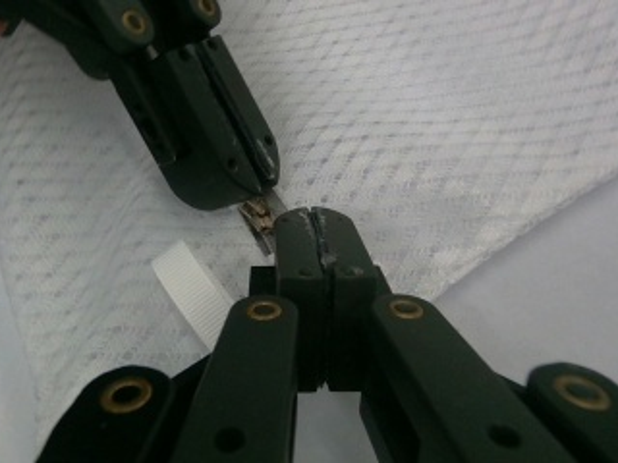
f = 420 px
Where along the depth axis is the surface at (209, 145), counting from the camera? Approx. 9.9 cm
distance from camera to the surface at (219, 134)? Approx. 9.9 cm
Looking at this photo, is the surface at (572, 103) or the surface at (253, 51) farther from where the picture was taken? The surface at (253, 51)
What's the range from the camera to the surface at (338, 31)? Approx. 14.7 cm
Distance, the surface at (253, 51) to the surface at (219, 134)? Approx. 6.3 cm
